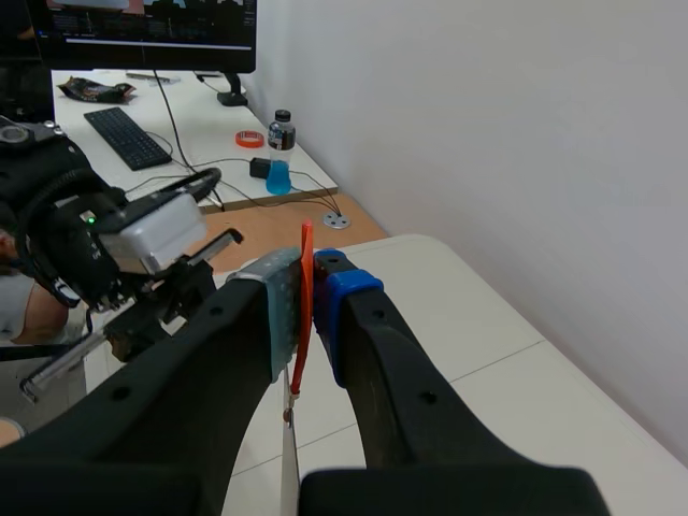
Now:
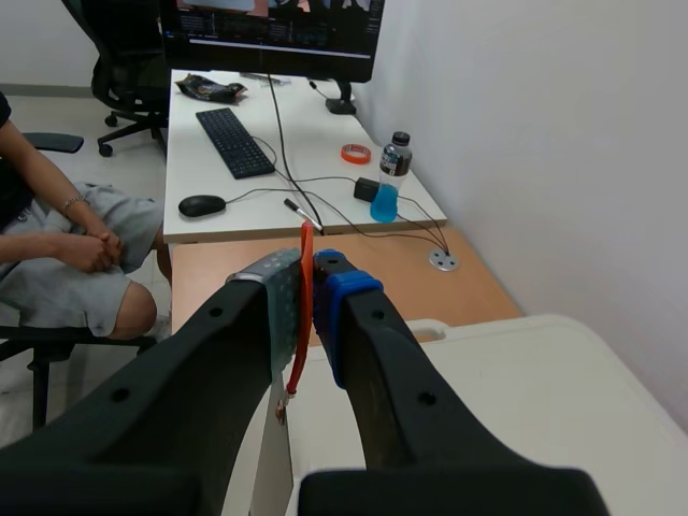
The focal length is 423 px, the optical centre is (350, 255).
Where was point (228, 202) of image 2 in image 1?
[127, 191]
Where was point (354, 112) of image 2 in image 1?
[246, 103]
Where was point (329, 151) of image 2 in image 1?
[223, 138]
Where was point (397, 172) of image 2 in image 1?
[283, 146]
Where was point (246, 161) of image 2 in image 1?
[142, 154]
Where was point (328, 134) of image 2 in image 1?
[221, 124]
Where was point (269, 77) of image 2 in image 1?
[156, 76]
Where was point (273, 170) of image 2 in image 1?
[170, 159]
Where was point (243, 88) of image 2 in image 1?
[131, 88]
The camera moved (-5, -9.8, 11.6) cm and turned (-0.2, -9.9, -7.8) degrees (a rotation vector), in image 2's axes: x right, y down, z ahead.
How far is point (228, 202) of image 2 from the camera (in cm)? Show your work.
In image 1: (127, 191)
Lens distortion: small
Without the rotation = (127, 191) rotated by (0.2, 9.9, 7.8) degrees = (223, 171)
Disparity in y = 171 - 202 = -31 px
Pixels from centre = 171 - 255 = -84 px
Depth = (focal length * move down - pixels from centre * move ahead) / disparity = (423 * (-9.8) - (-84) * 11.6) / (-31) = (-4145.4 - (-974.4)) / (-31) = -3171 / (-31) = 102.3 cm
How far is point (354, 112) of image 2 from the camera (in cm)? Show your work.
In image 1: (246, 103)
Lens distortion: small
Without the rotation = (246, 103) rotated by (0.2, 9.9, 7.8) degrees = (342, 97)
Disparity in y = 97 - 112 = -15 px
Pixels from centre = 97 - 255 = -158 px
Depth = (focal length * move down - pixels from centre * move ahead) / disparity = (423 * (-9.8) - (-158) * 11.6) / (-15) = (-4145.4 - (-1832.8)) / (-15) = -2312.6 / (-15) = 154.2 cm
